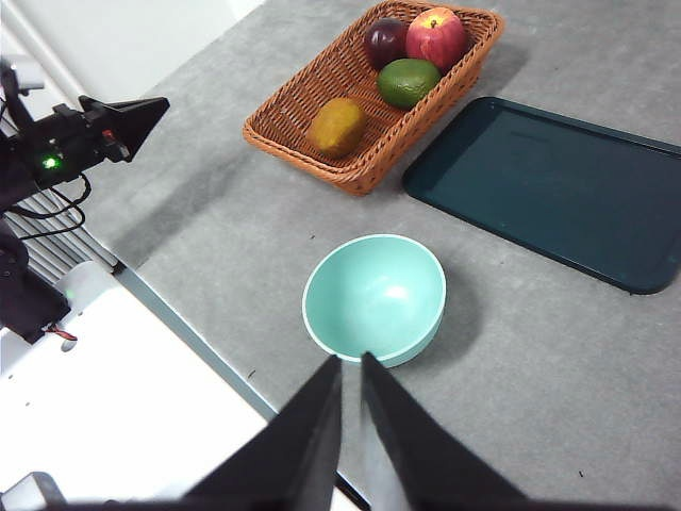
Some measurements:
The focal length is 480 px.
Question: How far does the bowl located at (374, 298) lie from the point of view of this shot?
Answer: 0.431 m

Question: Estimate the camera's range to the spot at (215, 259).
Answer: 0.535 m

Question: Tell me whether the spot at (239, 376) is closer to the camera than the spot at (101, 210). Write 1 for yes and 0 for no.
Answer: 1

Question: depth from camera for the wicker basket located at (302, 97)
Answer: 0.595 m

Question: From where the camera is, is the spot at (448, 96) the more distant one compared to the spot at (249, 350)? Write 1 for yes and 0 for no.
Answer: 1

